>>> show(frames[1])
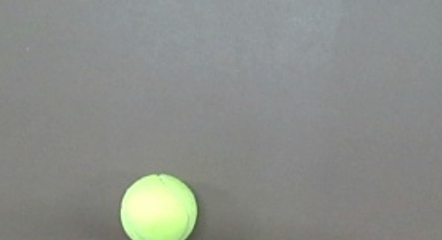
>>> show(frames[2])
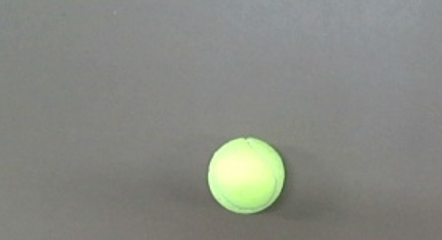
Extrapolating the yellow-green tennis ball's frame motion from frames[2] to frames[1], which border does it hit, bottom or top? bottom
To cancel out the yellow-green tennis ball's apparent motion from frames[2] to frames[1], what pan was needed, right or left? left
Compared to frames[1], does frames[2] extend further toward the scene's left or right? left
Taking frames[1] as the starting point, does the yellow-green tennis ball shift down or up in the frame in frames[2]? up
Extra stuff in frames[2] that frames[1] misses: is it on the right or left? left
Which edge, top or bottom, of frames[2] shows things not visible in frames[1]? bottom
